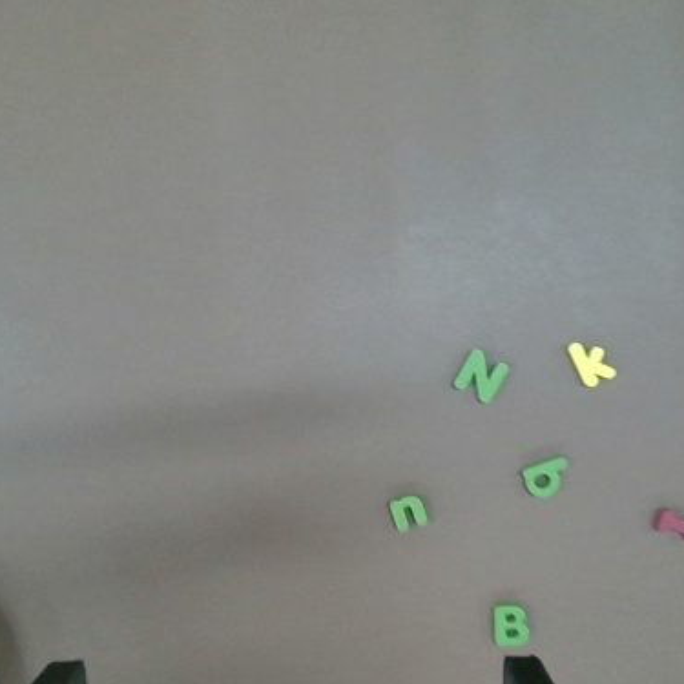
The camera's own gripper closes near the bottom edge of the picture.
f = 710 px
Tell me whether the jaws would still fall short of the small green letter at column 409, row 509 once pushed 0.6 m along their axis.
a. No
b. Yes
a. No
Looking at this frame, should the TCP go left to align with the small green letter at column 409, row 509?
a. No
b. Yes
a. No
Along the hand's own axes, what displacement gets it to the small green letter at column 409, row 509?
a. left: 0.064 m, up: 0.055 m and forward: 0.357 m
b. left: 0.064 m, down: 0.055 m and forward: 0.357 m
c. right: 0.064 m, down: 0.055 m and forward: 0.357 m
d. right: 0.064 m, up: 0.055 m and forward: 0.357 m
c. right: 0.064 m, down: 0.055 m and forward: 0.357 m
